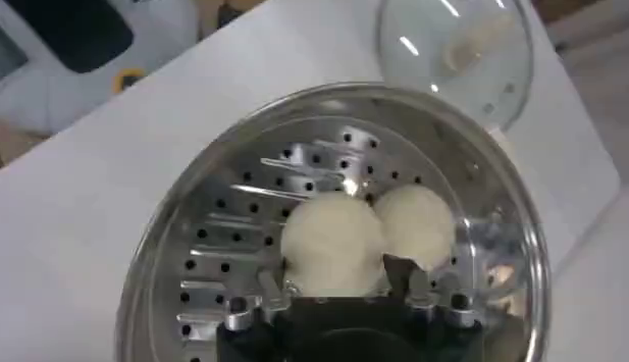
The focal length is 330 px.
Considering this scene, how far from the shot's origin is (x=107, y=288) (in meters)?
0.342

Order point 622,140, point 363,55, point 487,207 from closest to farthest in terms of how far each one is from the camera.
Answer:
point 487,207 → point 363,55 → point 622,140

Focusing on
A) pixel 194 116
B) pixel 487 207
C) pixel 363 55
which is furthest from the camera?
pixel 363 55

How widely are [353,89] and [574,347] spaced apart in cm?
49.0

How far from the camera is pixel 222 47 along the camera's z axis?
39.3cm

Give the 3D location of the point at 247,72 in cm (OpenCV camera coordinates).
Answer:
(-8.0, -12.9, 40.0)

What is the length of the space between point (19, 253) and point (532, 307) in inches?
18.19

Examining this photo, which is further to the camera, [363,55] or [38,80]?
[38,80]

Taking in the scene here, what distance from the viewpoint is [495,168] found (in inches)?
10.35

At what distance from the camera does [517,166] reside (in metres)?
0.536

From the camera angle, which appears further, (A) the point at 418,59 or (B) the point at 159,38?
(B) the point at 159,38

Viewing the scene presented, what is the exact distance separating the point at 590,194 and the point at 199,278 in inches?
27.07

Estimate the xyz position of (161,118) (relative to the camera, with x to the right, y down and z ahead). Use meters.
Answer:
(-0.167, -0.068, 0.367)

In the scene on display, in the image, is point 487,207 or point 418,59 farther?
point 418,59

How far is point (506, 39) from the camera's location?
529 millimetres

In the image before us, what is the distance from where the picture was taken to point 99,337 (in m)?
0.337

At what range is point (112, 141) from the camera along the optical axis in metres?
0.351

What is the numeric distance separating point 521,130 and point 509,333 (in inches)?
15.52

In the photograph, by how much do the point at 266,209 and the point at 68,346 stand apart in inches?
10.27

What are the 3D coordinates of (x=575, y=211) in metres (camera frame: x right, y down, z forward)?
(0.465, 0.054, 0.574)

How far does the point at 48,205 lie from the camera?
33.0cm

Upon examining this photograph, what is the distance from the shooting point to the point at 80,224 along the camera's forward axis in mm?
337

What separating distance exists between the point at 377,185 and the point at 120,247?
273mm
